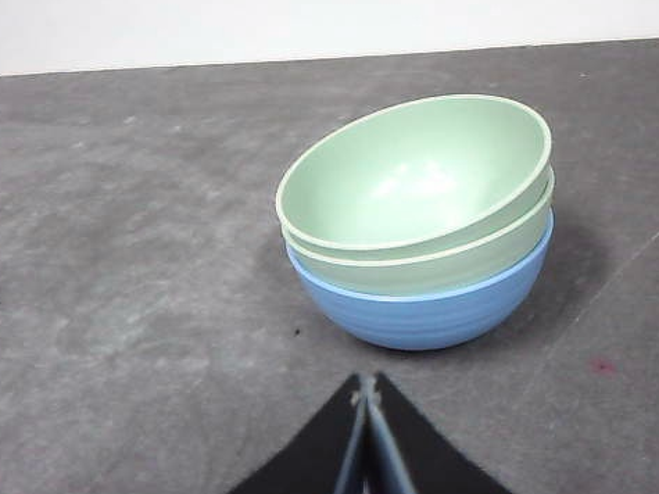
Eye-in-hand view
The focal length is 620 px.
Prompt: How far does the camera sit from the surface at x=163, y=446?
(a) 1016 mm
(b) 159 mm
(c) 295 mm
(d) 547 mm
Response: c

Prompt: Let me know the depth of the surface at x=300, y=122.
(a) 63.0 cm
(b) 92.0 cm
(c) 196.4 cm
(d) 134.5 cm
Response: a

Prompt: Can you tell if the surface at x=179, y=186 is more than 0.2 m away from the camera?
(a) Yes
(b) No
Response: a

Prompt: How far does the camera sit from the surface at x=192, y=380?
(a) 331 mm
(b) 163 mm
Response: a

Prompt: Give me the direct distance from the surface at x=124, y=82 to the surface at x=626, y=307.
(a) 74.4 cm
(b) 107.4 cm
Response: a

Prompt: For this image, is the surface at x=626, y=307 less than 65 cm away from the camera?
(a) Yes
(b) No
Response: a

